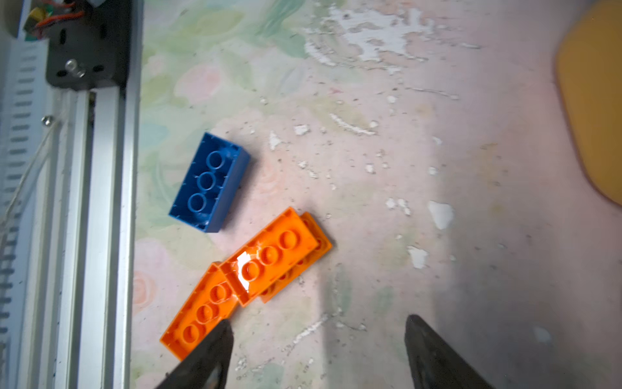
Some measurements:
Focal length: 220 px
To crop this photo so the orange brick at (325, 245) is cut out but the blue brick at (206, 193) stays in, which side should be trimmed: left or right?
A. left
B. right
B.
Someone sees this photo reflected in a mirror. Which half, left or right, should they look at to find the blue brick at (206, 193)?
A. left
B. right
B.
